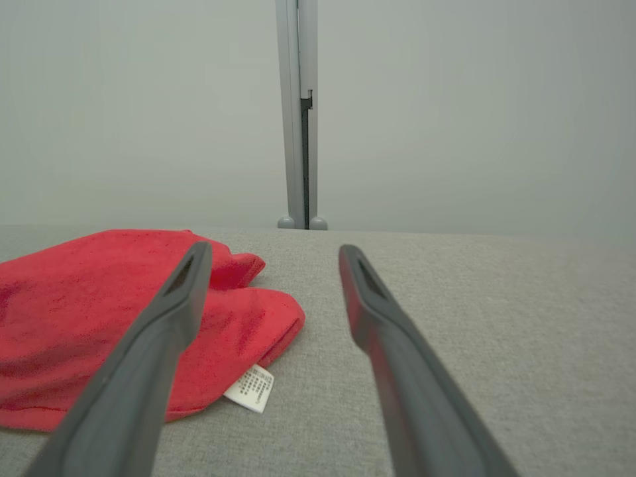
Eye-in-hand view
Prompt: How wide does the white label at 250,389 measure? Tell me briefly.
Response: The white label at 250,389: about 2.2 cm.

